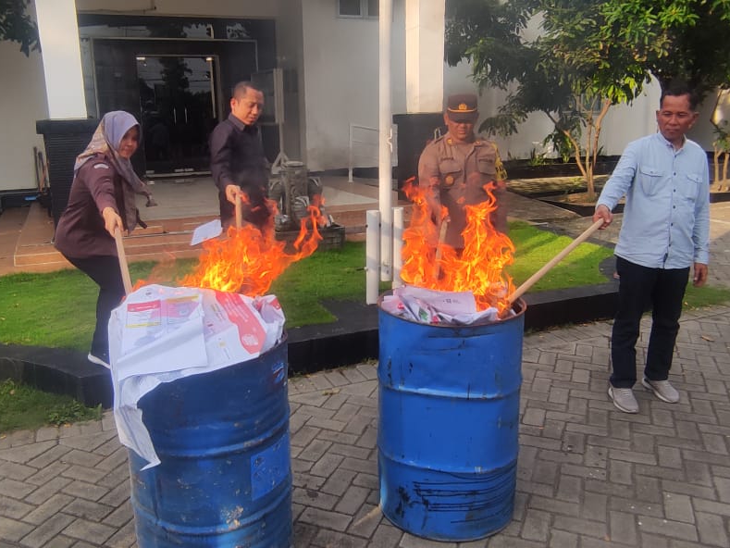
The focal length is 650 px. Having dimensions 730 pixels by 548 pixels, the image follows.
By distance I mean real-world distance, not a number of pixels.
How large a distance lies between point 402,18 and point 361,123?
6.22ft

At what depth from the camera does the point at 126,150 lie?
3926 mm

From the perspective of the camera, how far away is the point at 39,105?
1054 centimetres

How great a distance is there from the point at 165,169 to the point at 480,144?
29.3 ft

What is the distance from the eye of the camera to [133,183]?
409 cm

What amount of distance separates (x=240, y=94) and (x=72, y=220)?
1557mm

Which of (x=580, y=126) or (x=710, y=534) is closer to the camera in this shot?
(x=710, y=534)

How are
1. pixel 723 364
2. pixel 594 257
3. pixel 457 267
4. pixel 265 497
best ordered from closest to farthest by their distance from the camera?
pixel 265 497 → pixel 457 267 → pixel 723 364 → pixel 594 257

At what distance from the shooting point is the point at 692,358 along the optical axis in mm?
5040

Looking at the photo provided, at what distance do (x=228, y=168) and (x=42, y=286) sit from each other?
98.2 inches

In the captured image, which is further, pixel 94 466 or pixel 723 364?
pixel 723 364

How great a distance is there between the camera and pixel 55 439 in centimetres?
381

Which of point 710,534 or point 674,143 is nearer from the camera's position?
point 710,534

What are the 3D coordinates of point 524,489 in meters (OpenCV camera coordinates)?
(0.81, 1.10, 3.37)

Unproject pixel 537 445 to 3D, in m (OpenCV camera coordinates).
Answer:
(0.99, 0.99, 3.81)

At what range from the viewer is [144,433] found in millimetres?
2160

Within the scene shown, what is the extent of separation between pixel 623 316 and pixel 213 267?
256 centimetres

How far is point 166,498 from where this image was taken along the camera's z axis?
2501 millimetres

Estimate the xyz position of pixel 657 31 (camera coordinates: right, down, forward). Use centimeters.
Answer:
(386, -321, 875)

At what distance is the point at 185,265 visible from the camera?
21.7ft

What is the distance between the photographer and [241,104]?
4.78m

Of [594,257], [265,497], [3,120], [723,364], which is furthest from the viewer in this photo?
[3,120]

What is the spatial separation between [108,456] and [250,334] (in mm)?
1766
